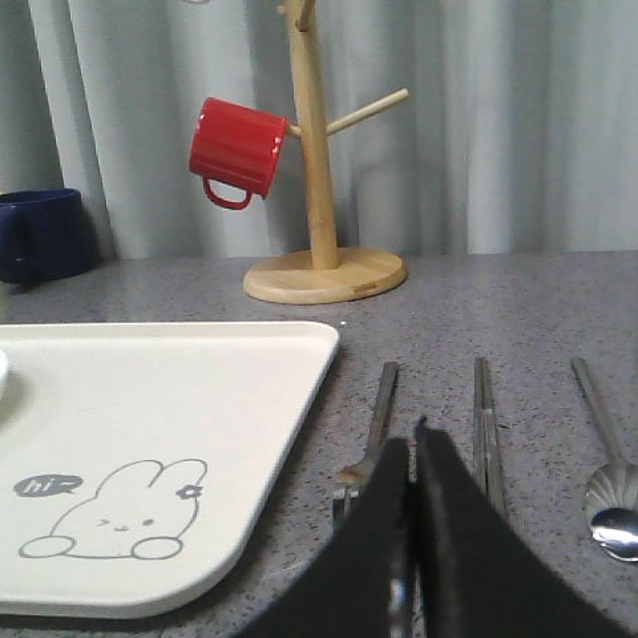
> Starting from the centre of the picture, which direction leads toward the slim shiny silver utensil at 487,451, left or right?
Right
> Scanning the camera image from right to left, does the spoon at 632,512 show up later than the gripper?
No
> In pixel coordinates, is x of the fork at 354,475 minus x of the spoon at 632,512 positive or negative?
Negative
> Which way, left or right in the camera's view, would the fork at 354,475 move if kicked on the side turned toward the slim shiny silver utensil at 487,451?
Left
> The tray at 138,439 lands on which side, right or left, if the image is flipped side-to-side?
Right
